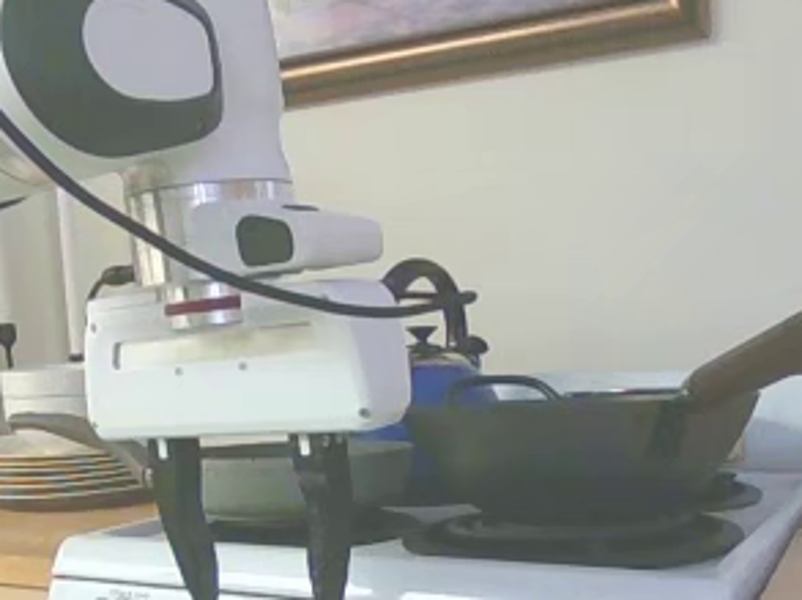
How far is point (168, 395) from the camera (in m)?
0.582
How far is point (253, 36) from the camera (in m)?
0.532
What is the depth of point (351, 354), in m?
0.507
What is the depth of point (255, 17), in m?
0.535
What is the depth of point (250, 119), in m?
0.533
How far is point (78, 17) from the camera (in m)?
0.438
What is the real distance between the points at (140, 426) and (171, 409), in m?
0.026
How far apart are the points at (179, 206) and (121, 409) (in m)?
0.131
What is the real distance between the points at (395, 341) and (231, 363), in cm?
8.8
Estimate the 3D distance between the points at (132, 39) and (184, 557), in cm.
27.4
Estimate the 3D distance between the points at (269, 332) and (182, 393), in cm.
6.8
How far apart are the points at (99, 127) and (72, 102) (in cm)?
1.5
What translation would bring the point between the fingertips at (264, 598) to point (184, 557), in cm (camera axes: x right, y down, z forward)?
-4.6, -2.1, 1.3
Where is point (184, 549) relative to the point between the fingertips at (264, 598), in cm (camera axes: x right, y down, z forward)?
-4.5, -2.6, 1.2
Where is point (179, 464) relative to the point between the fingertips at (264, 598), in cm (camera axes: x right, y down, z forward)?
-4.7, -7.3, 0.5
